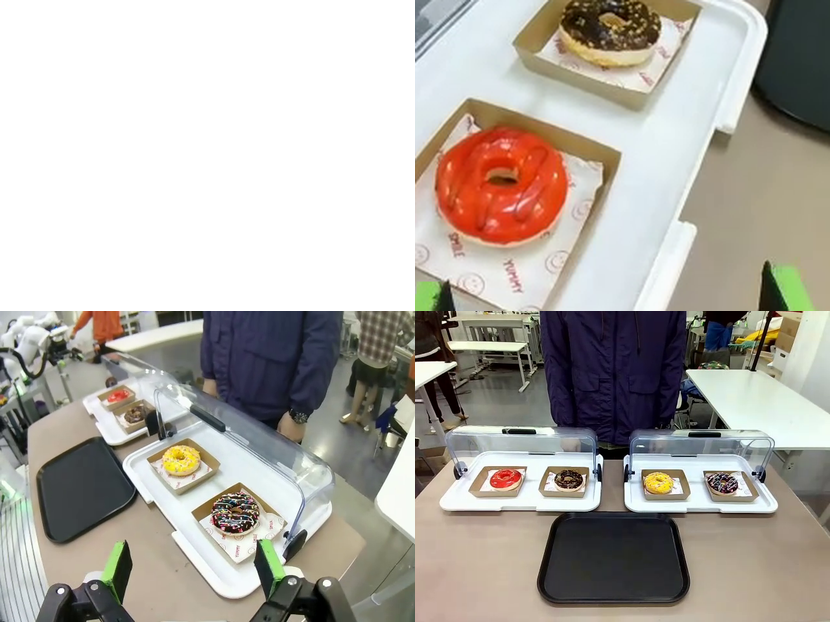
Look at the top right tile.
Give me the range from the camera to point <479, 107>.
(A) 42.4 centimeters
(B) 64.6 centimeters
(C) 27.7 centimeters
(A)
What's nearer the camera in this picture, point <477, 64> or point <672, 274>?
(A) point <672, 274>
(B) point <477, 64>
(A)
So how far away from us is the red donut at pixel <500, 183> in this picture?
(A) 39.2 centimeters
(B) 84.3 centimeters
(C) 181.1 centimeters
(A)
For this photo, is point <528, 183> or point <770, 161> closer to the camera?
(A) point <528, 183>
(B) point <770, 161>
(A)
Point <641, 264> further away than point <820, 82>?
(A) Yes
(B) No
(B)
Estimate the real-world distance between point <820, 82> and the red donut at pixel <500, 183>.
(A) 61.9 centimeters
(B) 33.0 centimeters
(B)
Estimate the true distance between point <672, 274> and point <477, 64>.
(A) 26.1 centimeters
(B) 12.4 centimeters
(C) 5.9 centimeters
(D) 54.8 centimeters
(A)
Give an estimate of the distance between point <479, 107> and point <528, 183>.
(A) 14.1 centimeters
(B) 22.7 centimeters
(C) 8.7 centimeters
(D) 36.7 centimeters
(C)
